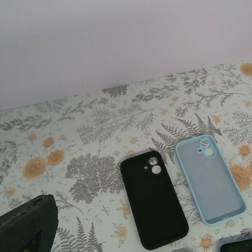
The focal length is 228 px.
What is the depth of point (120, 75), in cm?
48.4
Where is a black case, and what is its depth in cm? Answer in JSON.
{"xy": [154, 202], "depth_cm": 37.1}
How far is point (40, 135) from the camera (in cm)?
44.7
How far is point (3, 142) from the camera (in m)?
0.44
